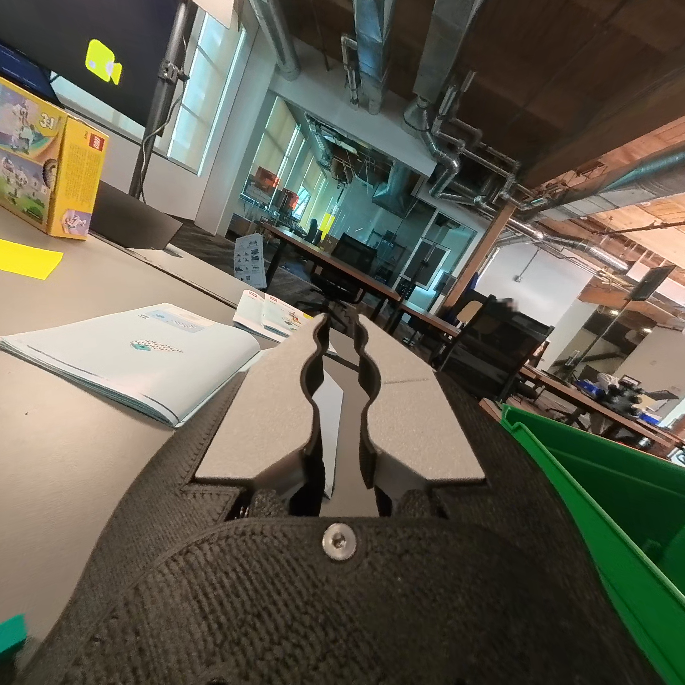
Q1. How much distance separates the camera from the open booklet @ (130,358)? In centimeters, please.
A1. 22.8 centimeters

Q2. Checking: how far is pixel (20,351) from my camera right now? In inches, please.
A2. 7.4 inches

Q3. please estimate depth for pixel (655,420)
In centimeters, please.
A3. 437.9 centimeters

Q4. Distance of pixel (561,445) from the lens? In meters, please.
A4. 0.266 meters

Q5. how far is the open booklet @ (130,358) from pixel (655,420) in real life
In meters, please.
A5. 6.554 meters

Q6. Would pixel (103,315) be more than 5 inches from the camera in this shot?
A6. yes

